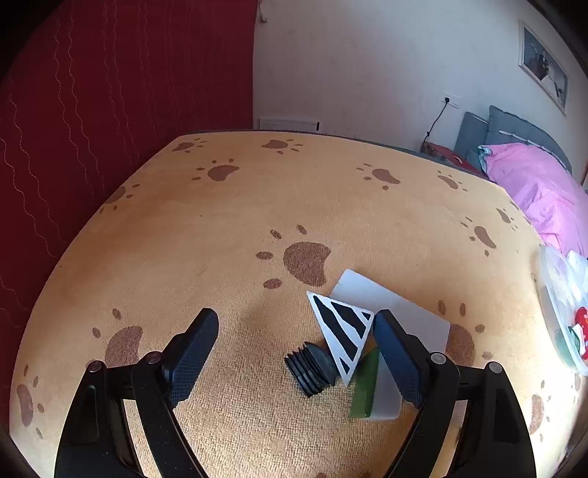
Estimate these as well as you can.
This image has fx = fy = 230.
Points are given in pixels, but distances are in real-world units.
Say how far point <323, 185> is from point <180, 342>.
About 220 millimeters.
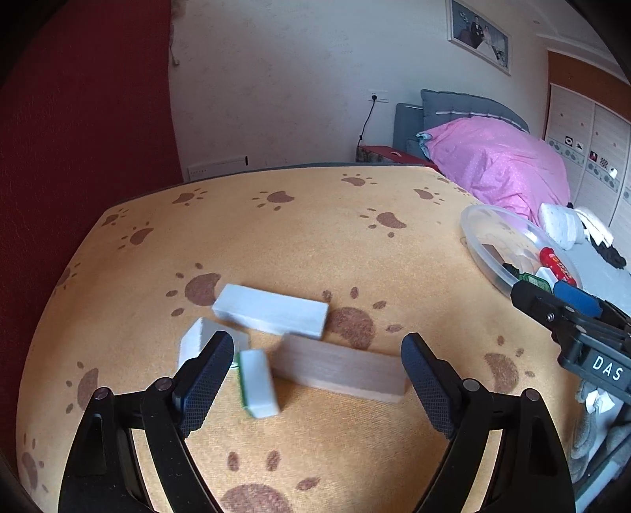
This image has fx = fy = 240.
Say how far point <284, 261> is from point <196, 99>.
About 1462 millimeters.
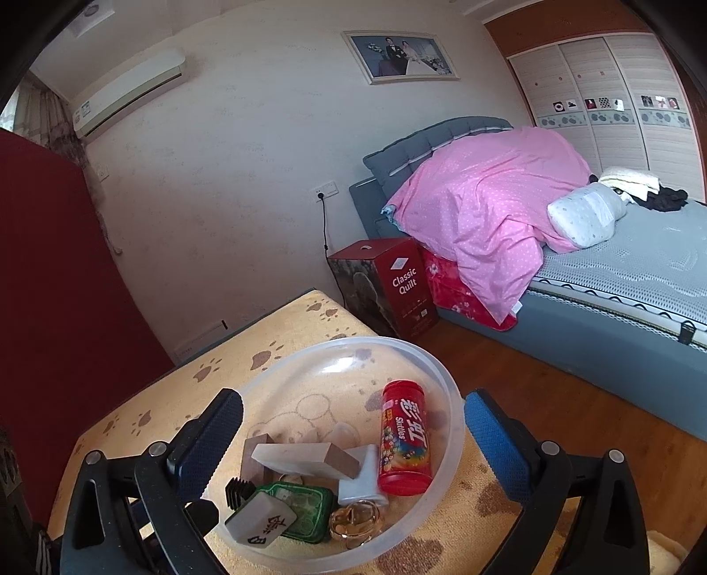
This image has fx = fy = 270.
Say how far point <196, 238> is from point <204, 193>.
About 269 millimeters.
